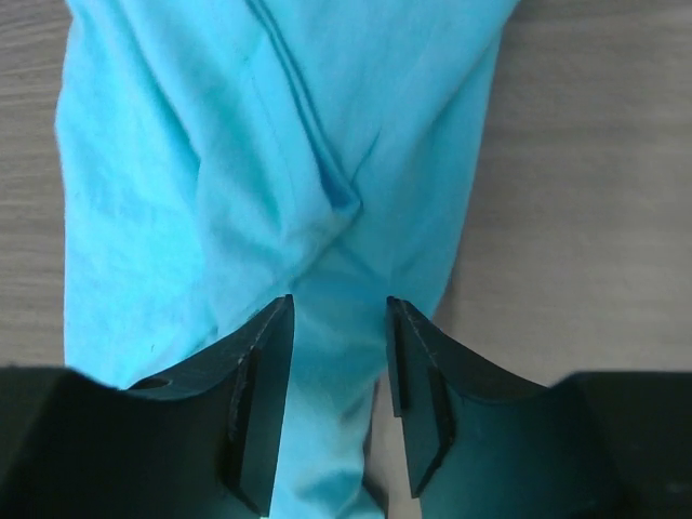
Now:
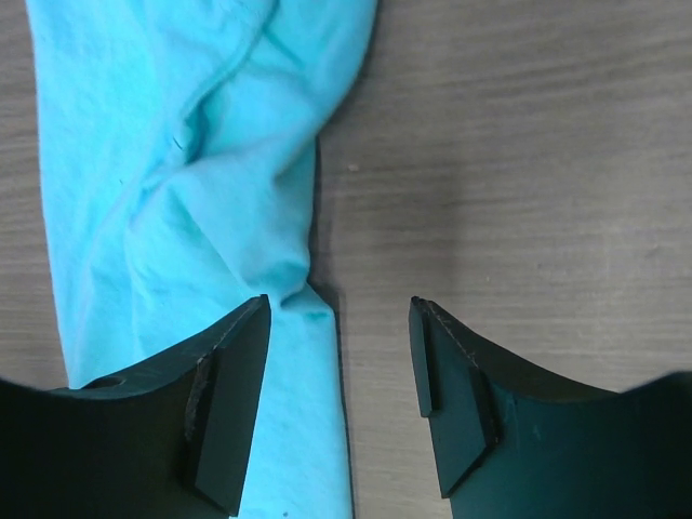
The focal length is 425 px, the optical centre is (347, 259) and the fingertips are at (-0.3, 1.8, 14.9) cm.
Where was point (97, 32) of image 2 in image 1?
[137, 195]
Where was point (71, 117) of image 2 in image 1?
[102, 271]
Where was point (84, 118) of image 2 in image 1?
[116, 275]
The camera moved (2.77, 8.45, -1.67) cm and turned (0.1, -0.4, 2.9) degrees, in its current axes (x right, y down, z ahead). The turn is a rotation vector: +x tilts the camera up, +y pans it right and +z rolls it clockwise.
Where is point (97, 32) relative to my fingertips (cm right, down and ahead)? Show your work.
Match in image 1: (137, 195)
Lens distortion: small
Corrected for the turn = (137, 195) rotated by (-0.1, 0.4, -2.9) degrees = (138, 207)
Disparity in y = 207 - 32 = 175 px
Pixels from centre = 207 - 259 = -52 px
Depth = (focal length × move down - pixels from centre × move ahead) / disparity = (425 × 8.45 - (-52) × (-1.67)) / 175 = (3591.25 - 86.84) / 175 = 3504.41 / 175 = 20.0 cm
Right of the camera ≈ -11.9 cm
Down from the camera ≈ -10.8 cm
Offset = (right, down, depth) - fingertips = (-11.9, -10.8, 20.0) - (-0.3, 1.8, 14.9) = (-11.6, -12.6, 5.1) cm
Between the fingers? no
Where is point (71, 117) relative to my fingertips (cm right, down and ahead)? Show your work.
Match in image 1: (102, 271)
Lens distortion: small
Corrected for the turn = (102, 271) rotated by (-0.1, 0.4, -2.9) degrees = (107, 284)
Disparity in y = 284 - 117 = 167 px
Pixels from centre = 284 - 259 = 25 px
Depth = (focal length × move down - pixels from centre × move ahead) / disparity = (425 × 8.45 - 25 × (-1.67)) / 167 = (3591.25 - (-41.75)) / 167 = 3633 / 167 = 21.8 cm
Right of the camera ≈ -14.4 cm
Down from the camera ≈ -7.3 cm
Offset = (right, down, depth) - fingertips = (-14.4, -7.3, 21.8) - (-0.3, 1.8, 14.9) = (-14.1, -9.1, 6.9) cm
Between the fingers? no
